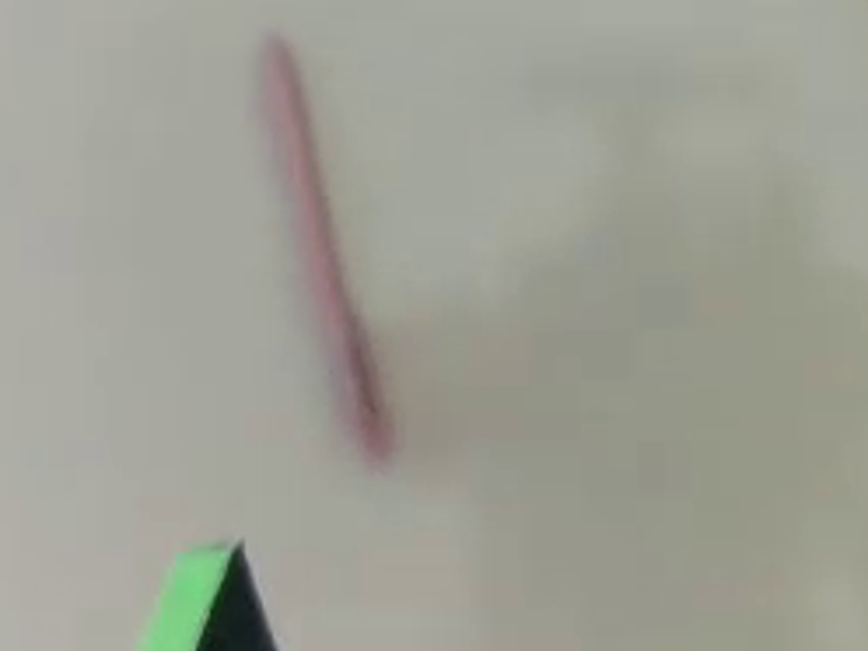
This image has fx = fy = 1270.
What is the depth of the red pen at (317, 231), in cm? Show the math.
Actual size ≈ 14.5 cm
Edge pixels: (266, 37), (377, 460)
Size in the image = sqrt((377 - 266)^2 + (460 - 37)^2) = 437 px
Depth = focal length * actual size / size in the image = 1270 * 14.5 / 437 = 42.1 cm
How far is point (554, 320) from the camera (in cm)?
40.6
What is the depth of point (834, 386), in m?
0.401
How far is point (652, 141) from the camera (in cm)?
40.5
